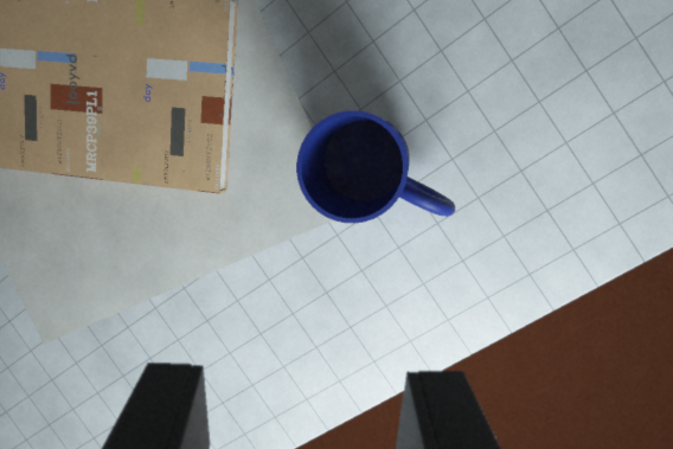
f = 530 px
in-plane offset from the gripper's centerline to the book: Left: 0.157 meters and up: 0.001 meters.
range to the mug: 0.398 meters.
L/R of the mug w.r.t. gripper: Right.
